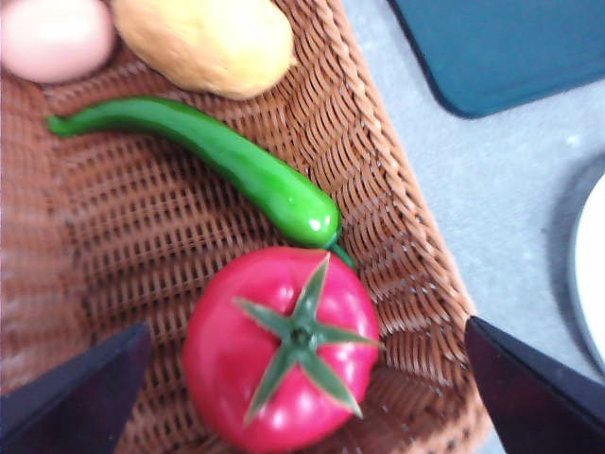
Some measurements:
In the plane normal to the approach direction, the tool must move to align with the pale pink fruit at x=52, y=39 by 0.128 m left and 0.084 m up.
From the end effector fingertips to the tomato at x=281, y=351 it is 0.035 m.
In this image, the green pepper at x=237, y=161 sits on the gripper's left.
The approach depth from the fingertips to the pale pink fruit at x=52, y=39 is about 0.126 m.
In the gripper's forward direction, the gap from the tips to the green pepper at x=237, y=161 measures 0.105 m.
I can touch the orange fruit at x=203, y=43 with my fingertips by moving 0.051 m left, 0.081 m up and 0.117 m forward.
